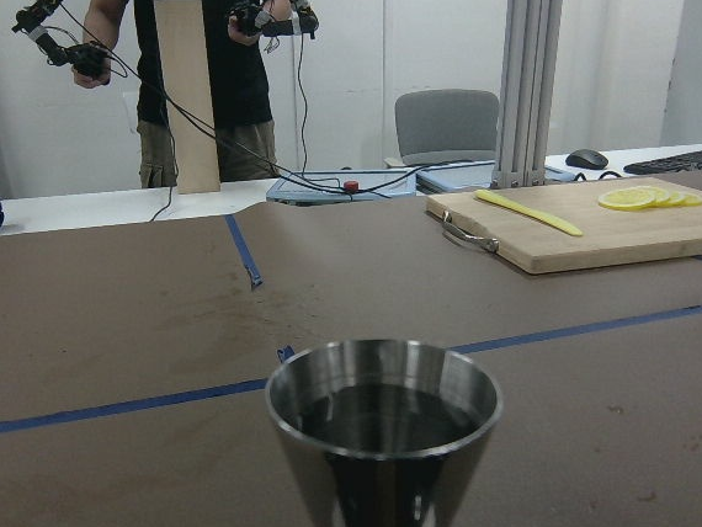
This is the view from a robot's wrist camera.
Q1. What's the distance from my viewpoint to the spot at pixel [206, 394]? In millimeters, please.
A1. 334 millimetres

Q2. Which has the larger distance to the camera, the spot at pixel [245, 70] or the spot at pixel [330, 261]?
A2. The spot at pixel [245, 70]

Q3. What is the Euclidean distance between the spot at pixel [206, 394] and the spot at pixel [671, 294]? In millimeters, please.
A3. 364 millimetres

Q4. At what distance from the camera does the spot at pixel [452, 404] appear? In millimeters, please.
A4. 189 millimetres

